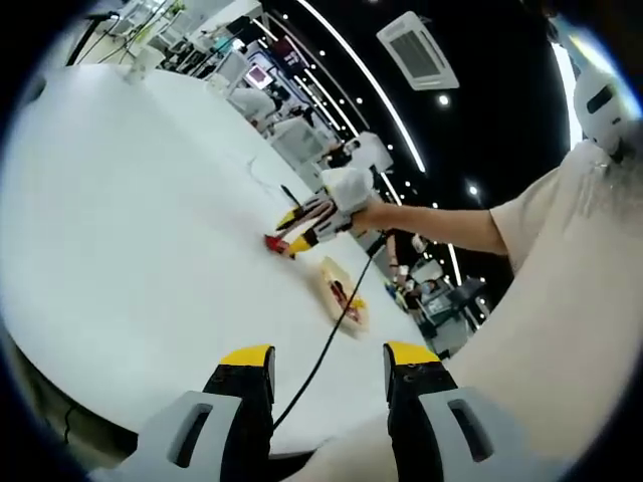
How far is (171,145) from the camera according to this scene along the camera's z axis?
0.270 meters

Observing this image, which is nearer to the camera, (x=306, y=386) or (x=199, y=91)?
(x=306, y=386)

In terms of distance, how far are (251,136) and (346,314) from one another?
32.39 inches

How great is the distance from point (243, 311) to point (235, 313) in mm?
15

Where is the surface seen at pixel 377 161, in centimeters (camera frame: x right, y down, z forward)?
(132.7, -219.7, 509.4)

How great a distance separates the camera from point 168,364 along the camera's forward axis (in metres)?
0.115

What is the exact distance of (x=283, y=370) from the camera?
225mm

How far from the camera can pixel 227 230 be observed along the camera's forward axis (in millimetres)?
303

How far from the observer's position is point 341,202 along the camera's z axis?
0.345m

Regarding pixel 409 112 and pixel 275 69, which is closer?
pixel 275 69

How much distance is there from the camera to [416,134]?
11.714 ft

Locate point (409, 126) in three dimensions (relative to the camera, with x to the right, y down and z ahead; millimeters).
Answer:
(1634, -2352, 3465)

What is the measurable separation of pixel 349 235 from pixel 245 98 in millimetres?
1610

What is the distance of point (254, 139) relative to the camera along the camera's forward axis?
0.830 metres

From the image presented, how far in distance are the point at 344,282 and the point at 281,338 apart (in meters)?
0.357

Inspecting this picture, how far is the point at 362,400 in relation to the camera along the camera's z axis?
1.024 feet

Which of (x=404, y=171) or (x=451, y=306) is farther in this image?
(x=404, y=171)

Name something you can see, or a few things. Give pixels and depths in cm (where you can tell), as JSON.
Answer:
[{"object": "black cable", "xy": [327, 347]}, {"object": "shallow yellowish container", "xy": [348, 289]}, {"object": "red food", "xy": [272, 241], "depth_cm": 39.0}]
